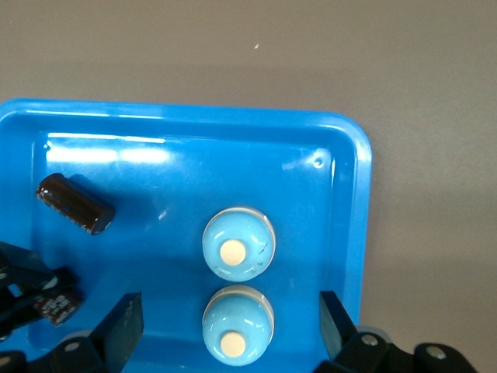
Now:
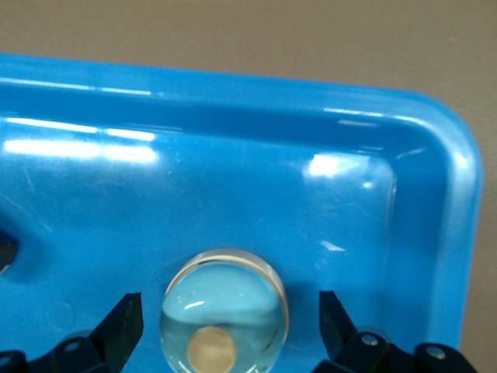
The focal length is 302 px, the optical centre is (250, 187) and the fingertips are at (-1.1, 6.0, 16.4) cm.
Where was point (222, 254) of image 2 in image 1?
[237, 207]
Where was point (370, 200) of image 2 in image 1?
[321, 174]
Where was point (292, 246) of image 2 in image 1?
[276, 202]
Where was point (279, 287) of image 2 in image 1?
[269, 224]
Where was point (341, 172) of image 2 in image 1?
[302, 158]
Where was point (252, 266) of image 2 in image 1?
[254, 213]
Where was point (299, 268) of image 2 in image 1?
[280, 215]
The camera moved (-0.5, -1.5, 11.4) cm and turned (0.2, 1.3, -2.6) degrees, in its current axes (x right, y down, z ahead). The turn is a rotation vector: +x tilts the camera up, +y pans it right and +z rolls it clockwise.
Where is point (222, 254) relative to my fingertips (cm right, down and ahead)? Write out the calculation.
Match in image 1: (237, 207)
Lens distortion: small
Without the rotation = (237, 207) rotated by (-0.2, -1.3, 2.6) degrees = (229, 207)
Parallax in y = 207 - 254 = -47 px
Pixels from centre = 207 - 187 = 20 px
Depth = (focal length · move down - pixels from centre · move ahead) / parallax = (302 · (-1.5) - 20 · 11.4) / (-47) = (-453 - 228) / (-47) = -681 / (-47) = 14.5 cm
Right of the camera = (x - centre x) · depth / focal length = (222 - 250) · 14.5 / 302 = -1.3 cm
Down from the camera = (y - centre y) · depth / focal length = (254 - 187) · 14.5 / 302 = 3.2 cm
From the fingertips = (right, down, depth) - fingertips = (-1.3, 3.2, 14.5) - (-1.1, 6.0, 16.4) = (-0.2, -2.8, -1.9) cm
Would closing now pinch that exact spot? no
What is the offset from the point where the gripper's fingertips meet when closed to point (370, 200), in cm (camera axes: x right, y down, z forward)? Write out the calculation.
Match in image 1: (321, 174)
Lens distortion: small
Without the rotation = (321, 174) rotated by (-0.2, -1.3, 2.6) degrees = (314, 178)
Parallax in x = 314 - 370 = -56 px
Pixels from centre = 314 - 250 = 64 px
Depth = (focal length · move right - pixels from centre · move ahead) / parallax = (302 · (-0.5) - 64 · 11.4) / (-56) = (-151 - 729.6) / (-56) = -880.6 / (-56) = 15.7 cm
Right of the camera = (x - centre x) · depth / focal length = (370 - 250) · 15.7 / 302 = 6.2 cm
Down from the camera = (y - centre y) · depth / focal length = (200 - 187) · 15.7 / 302 = 0.7 cm
From the fingertips = (right, down, depth) - fingertips = (6.2, 0.7, 15.7) - (-1.1, 6.0, 16.4) = (7.3, -5.3, -0.7) cm
Would closing now pinch that exact spot? no
